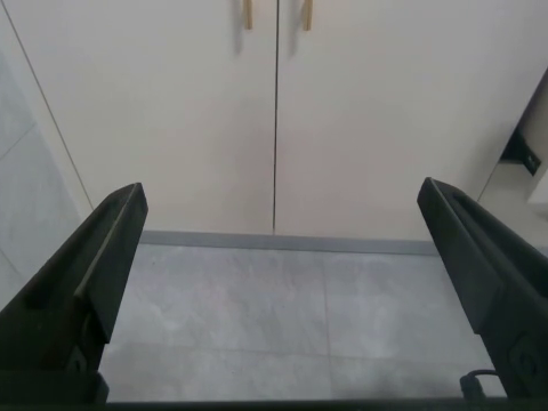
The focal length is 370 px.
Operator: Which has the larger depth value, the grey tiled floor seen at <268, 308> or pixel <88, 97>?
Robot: grey tiled floor seen at <268, 308>
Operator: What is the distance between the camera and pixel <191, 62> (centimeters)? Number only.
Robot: 60.1
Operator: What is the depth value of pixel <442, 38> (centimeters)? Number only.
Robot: 57.3
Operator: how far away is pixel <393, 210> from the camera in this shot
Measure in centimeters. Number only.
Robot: 83.5
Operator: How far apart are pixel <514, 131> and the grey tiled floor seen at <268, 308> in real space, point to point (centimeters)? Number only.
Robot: 62.8
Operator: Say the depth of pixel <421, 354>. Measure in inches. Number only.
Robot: 32.7
